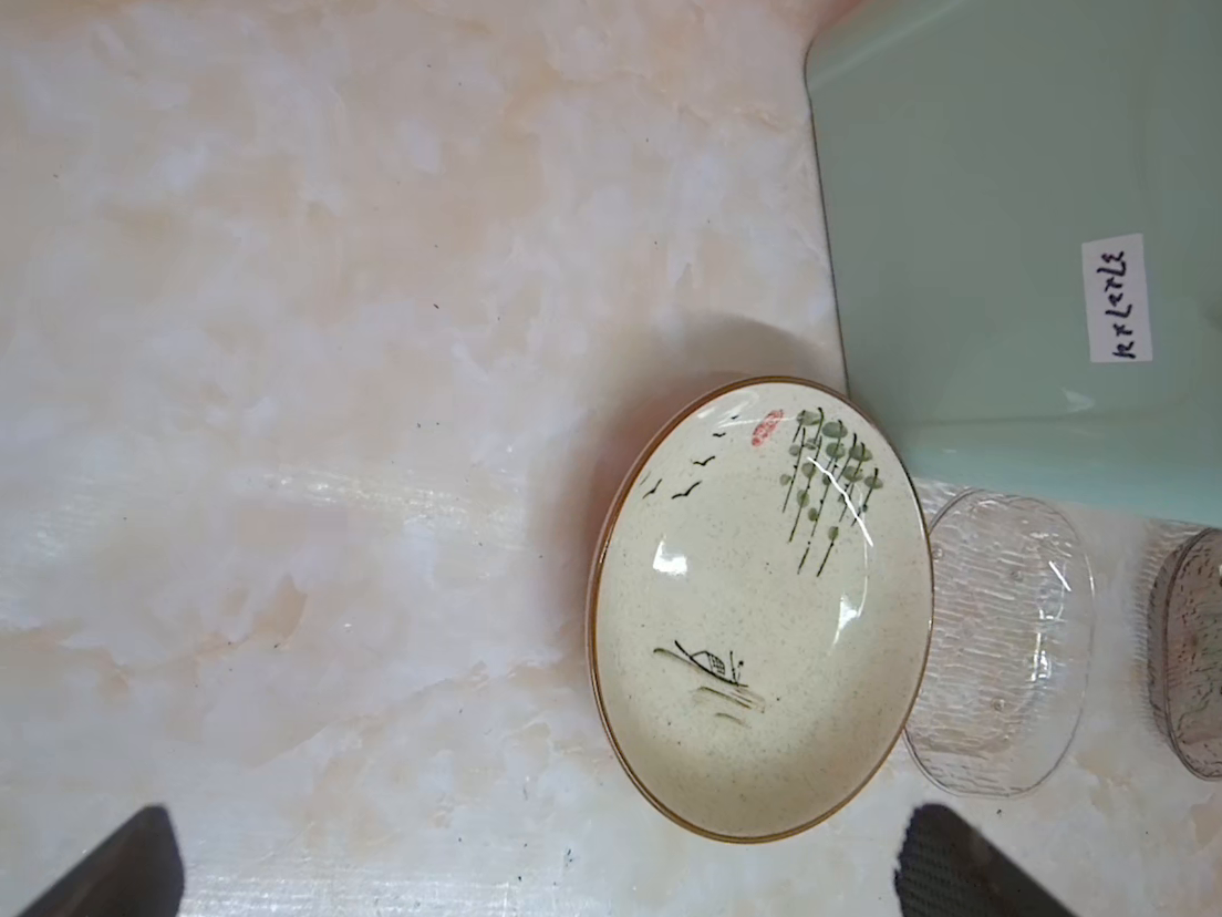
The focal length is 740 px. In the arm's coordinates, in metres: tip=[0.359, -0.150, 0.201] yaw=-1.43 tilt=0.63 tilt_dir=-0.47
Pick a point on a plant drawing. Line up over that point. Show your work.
Plant drawing: at (831, 471)
Where the gripper would land: (332, 589)
Error right in the picture: about 0.224 m
Error up in the picture: about 0.037 m
Picture right, in the arm's axes = (cos(yaw), sin(yaw)) = (cos(-1.43), sin(-1.43)) = (0.140, -0.990)
Picture up, in the arm's axes = (-sin(yaw), cos(yaw)) = (0.990, 0.140)
Move = error right * picture right + error up * picture up = 0.224 * (0.140, -0.990) + 0.037 * (0.990, 0.140) = (0.068, -0.217) m
Target = tip + move = (0.359, -0.150) + (0.068, -0.217) = (0.427, -0.367) m
Distance to move = sqrt(0.068^2 + (-0.217)^2) = 0.227 m
Already lined up (within 0.02 m)? 0.227 >= 0.02, so no
